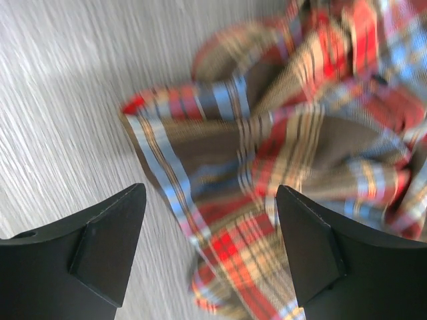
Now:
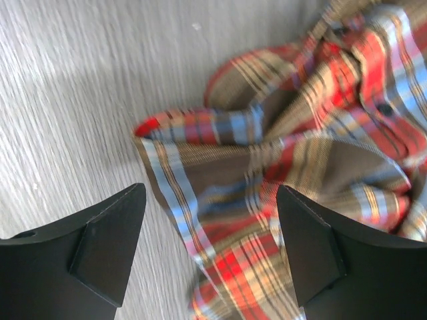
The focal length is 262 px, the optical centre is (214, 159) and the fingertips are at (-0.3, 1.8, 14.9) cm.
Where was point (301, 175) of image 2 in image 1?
[294, 150]
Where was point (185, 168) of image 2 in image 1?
[173, 146]
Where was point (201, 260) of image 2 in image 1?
[197, 241]
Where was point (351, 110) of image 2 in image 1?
[343, 81]
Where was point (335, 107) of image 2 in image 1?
[326, 78]
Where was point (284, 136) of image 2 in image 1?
[274, 110]
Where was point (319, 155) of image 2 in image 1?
[311, 130]
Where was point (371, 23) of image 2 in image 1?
out of view
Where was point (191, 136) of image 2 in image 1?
[175, 111]
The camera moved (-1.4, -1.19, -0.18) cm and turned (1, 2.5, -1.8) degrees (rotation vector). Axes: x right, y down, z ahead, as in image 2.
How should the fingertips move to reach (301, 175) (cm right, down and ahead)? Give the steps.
Same point in image 1: (294, 150)
Lens distortion: small
Without the rotation = (294, 150) rotated by (-1, -2.5, 1.8) degrees = (282, 157)
Disparity in x = 282 - 301 = -19 px
Pixels from centre = 282 - 214 = 68 px
Depth = (focal length * move right - pixels from centre * move ahead) / disparity = (262 * (-1.4) - 68 * (-0.18)) / (-19) = (-366.8 - (-12.24)) / (-19) = -354.56 / (-19) = 18.7 cm
Right of the camera = (x - centre x) * depth / focal length = (301 - 214) * 18.7 / 262 = 6.2 cm
Down from the camera = (y - centre y) * depth / focal length = (175 - 159) * 18.7 / 262 = 1.1 cm
Offset = (right, down, depth) - fingertips = (6.2, 1.1, 18.7) - (-0.3, 1.8, 14.9) = (6.5, -0.7, 3.8) cm
Would the fingertips close on that exact spot? no
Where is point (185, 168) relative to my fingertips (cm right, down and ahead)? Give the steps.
Same point in image 1: (173, 146)
Lens distortion: small
Without the rotation = (173, 146) rotated by (-1, -2.5, 1.8) degrees = (162, 149)
Disparity in x = 162 - 185 = -23 px
Pixels from centre = 162 - 214 = -52 px
Depth = (focal length * move right - pixels from centre * move ahead) / disparity = (262 * (-1.4) - (-52) * (-0.18)) / (-23) = (-366.8 - 9.36) / (-23) = -376.16 / (-23) = 16.4 cm
Right of the camera = (x - centre x) * depth / focal length = (185 - 214) * 16.4 / 262 = -1.8 cm
Down from the camera = (y - centre y) * depth / focal length = (168 - 159) * 16.4 / 262 = 0.6 cm
Offset = (right, down, depth) - fingertips = (-1.8, 0.6, 16.4) - (-0.3, 1.8, 14.9) = (-1.5, -1.2, 1.5) cm
Would the fingertips close on that exact spot? no
